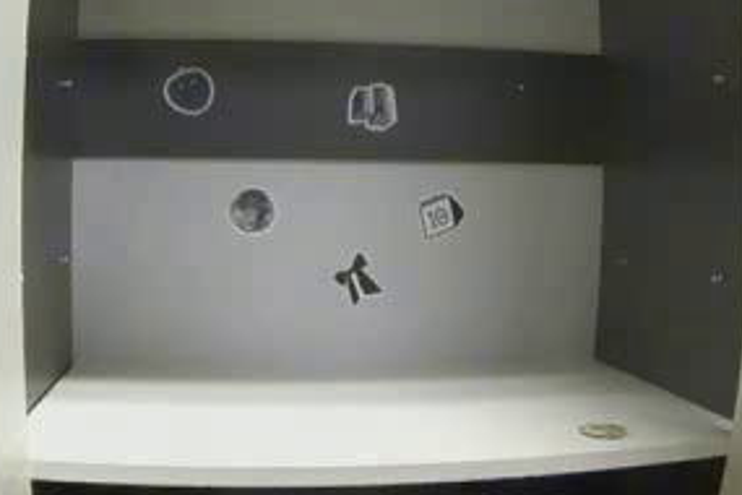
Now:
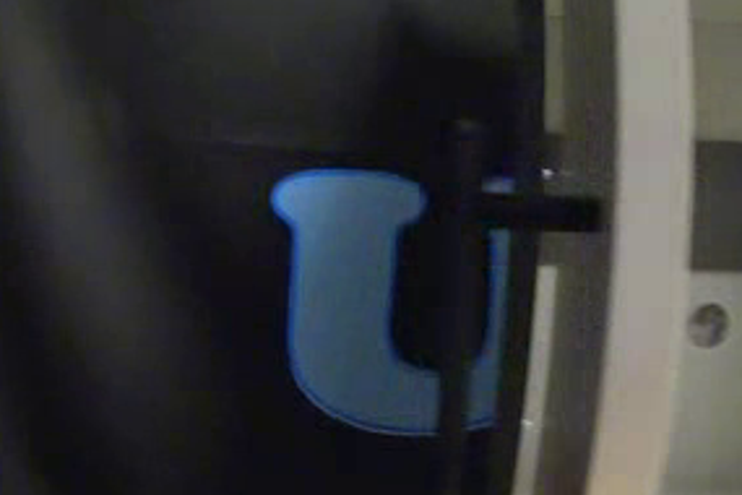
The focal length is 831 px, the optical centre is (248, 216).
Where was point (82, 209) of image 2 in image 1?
out of view
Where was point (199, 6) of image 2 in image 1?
out of view
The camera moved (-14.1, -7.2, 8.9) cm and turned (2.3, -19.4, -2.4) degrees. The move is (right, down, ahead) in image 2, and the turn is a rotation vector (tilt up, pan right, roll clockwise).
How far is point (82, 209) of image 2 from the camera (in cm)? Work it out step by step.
Same point in image 1: out of view, so can't triangulate
Depth by eye ≈ 94.1 cm
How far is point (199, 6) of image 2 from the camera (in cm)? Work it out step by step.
Same point in image 1: out of view, so can't triangulate
Depth by eye ≈ 94.2 cm
